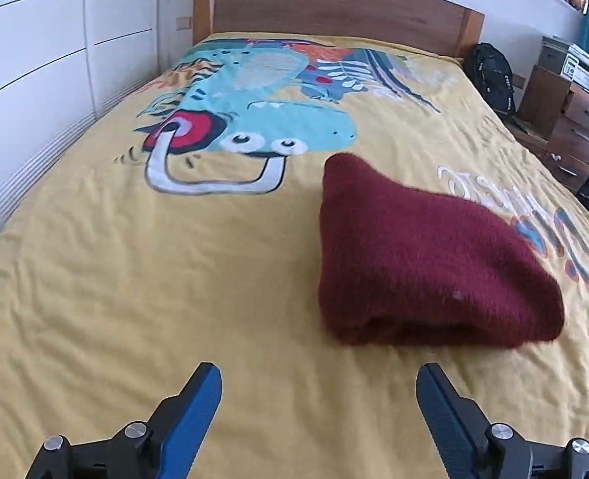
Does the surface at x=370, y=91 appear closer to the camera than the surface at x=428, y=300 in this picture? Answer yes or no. No
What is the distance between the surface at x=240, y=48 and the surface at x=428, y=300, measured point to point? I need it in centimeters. Estimated: 135.0 centimeters.
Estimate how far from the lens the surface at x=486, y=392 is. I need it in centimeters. That's 23.4 centimeters.
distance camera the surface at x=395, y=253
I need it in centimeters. Maybe 25.0 centimeters.
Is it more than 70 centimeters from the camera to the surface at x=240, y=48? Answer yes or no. Yes
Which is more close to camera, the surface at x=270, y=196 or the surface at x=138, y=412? The surface at x=138, y=412.
